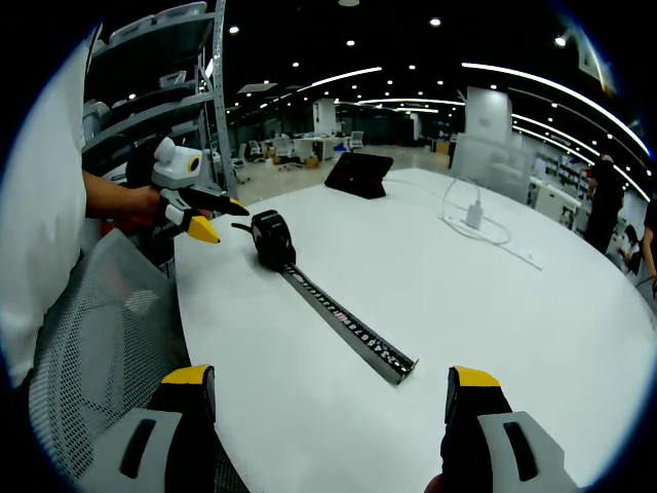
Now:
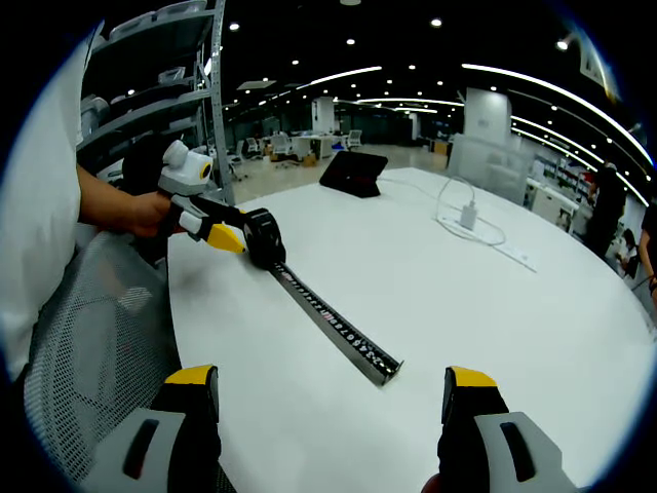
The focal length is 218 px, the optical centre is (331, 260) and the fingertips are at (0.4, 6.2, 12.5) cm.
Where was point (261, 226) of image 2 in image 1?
[271, 228]
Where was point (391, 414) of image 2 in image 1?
[402, 413]
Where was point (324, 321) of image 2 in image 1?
[338, 322]
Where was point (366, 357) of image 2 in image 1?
[382, 357]
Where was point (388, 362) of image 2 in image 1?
[403, 361]
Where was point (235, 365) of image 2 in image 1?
[243, 365]
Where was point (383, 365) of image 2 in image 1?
[398, 364]
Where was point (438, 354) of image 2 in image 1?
[451, 353]
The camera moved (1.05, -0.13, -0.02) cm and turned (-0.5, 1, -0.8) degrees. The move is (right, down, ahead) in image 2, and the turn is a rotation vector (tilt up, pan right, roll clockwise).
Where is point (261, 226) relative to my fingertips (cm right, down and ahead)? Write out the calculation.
Match in image 1: (271, 228)
Lens distortion: small
With the camera's turn undone = (271, 228) rotated by (0.5, -1, 0.8) degrees = (267, 225)
Parallax in x = 267 - 261 = 6 px, too small to triangulate
Estimated depth ≈ 32.6 cm
Right of the camera ≈ -11.0 cm
Down from the camera ≈ -5.4 cm
Offset = (right, down, depth) - fingertips = (-11.0, -5.4, 32.6) - (0.4, 6.2, 12.5) = (-11.4, -11.6, 20.1) cm
Between the fingers? no
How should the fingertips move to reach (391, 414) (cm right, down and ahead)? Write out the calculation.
Match in image 1: (402, 413)
Lens distortion: too large to triangulate
Estimated depth ≈ 15.5 cm
Right of the camera ≈ 5.4 cm
Down from the camera ≈ 13.8 cm
Offset = (right, down, depth) - fingertips = (5.4, 13.8, 15.5) - (0.4, 6.2, 12.5) = (5.0, 7.6, 3.0) cm
Between the fingers? no
